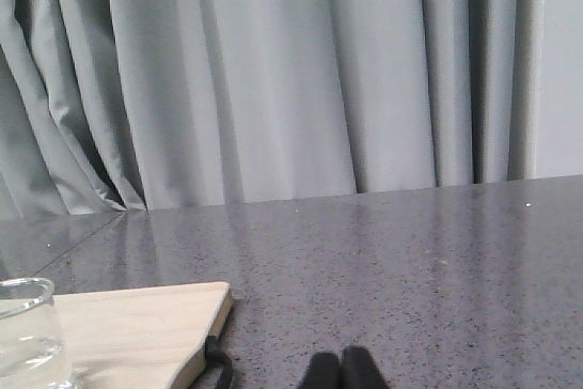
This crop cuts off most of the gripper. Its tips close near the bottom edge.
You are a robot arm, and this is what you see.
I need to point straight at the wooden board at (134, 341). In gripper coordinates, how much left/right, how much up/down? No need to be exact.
left 5 inches, then down 4 inches

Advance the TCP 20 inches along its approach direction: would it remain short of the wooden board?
no

